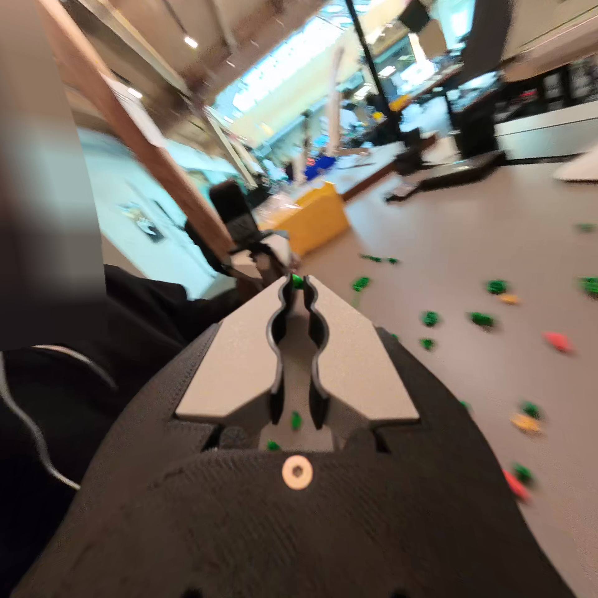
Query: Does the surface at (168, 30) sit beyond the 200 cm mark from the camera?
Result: yes
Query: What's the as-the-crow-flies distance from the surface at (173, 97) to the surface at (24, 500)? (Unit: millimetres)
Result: 6474 mm
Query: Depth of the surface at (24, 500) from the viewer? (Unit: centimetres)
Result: 19.0 cm
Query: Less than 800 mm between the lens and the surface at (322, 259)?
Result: yes
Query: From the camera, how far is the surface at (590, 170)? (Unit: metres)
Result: 0.279 m
